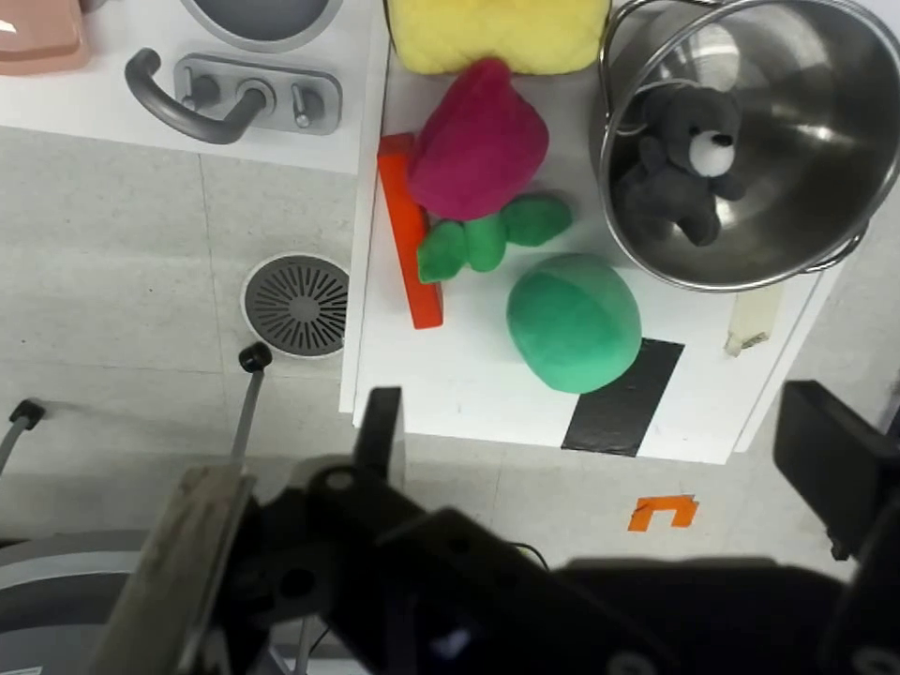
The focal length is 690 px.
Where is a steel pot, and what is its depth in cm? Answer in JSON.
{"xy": [805, 57], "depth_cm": 29.0}
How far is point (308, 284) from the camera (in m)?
1.251
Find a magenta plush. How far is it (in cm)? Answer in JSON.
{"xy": [481, 146], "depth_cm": 26.8}
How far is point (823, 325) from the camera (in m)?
1.459
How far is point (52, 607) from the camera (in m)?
1.037
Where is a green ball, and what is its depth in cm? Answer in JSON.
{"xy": [572, 306], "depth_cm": 31.8}
